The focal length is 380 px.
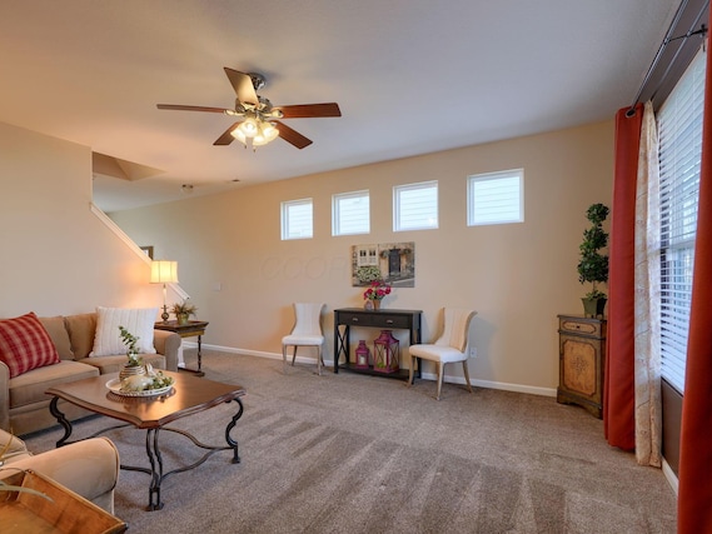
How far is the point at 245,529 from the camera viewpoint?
6.08ft

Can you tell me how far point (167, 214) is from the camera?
6.89 m

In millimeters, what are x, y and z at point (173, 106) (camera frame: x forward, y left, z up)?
(2401, 1184, 1036)

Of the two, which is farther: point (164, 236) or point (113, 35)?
point (164, 236)

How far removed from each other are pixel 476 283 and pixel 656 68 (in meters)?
2.39

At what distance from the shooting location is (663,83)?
2.56 metres

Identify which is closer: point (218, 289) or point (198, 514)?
point (198, 514)

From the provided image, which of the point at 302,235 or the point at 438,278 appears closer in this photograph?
the point at 438,278

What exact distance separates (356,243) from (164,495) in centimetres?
355

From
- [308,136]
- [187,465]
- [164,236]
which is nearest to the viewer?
[187,465]

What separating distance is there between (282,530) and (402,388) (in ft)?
8.21

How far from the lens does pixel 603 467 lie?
2.54m

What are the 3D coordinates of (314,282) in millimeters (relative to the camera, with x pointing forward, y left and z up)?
(5400, 599, -214)

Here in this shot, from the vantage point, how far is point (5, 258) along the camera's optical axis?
3.46 m

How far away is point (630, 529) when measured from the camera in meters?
1.94

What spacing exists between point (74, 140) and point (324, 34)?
3258 millimetres

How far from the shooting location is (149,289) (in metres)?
4.77

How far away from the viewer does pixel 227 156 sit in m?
4.50

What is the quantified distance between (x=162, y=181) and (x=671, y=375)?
6.12 m

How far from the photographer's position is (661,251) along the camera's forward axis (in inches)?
103

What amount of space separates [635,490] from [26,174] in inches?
218

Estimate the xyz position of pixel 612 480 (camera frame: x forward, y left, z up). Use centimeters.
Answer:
(238, -155, -130)

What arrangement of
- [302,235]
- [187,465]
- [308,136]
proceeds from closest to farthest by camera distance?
[187,465] < [308,136] < [302,235]
